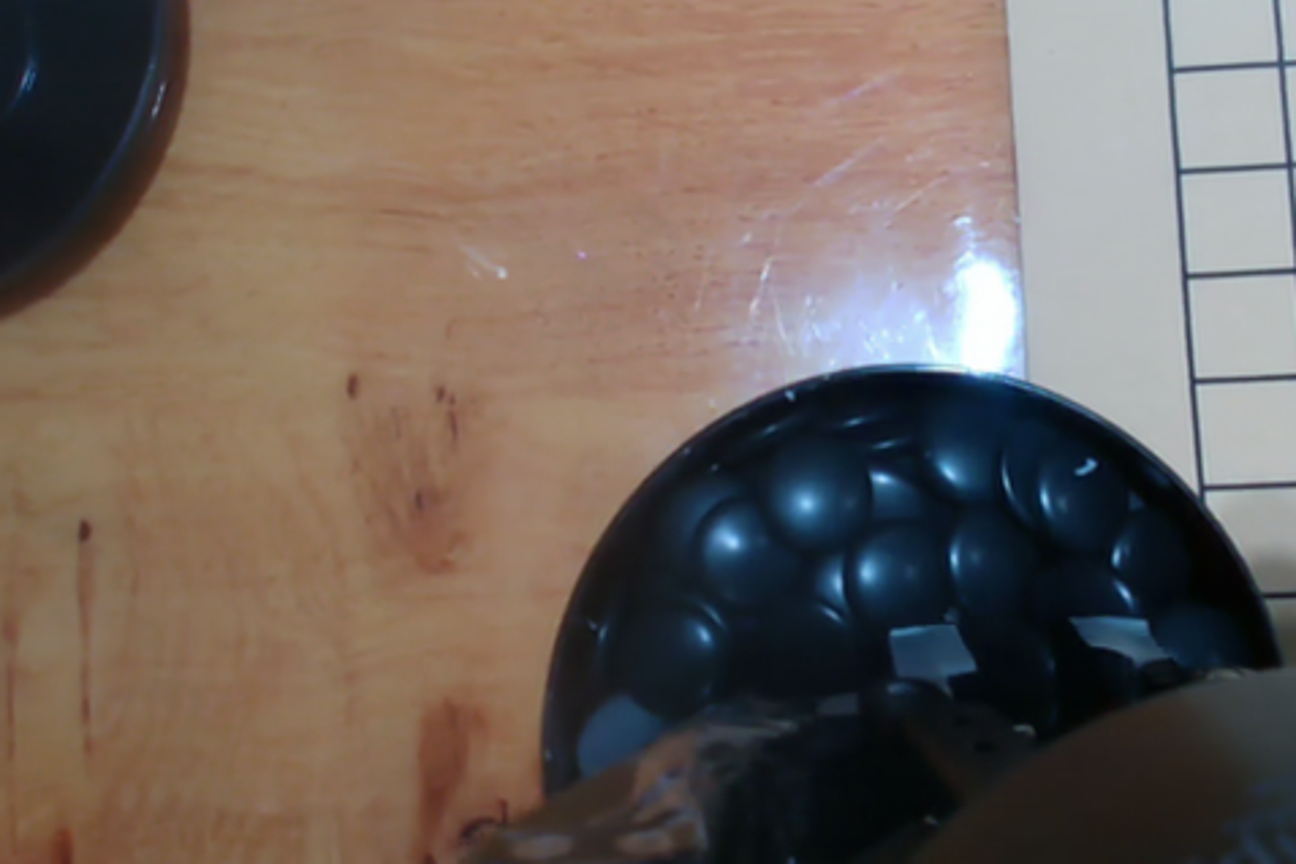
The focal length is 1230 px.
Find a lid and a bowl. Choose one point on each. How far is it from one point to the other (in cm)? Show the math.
Lid: pixel (14, 74), depth ~ 27.4 cm
Bowl: pixel (729, 563), depth ~ 22.8 cm
Offset across the image ~ 19.1 cm
Depth offset = 27.4 - 22.8 = 4.6 cm
Straight-line distance = sqrt(offset across the image**2 + depth offset**2) = sqrt(19.1**2 + 4.6**2) = 19.6 cm
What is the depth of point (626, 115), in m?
0.27
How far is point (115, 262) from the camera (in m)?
0.27
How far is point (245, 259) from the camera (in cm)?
27.3
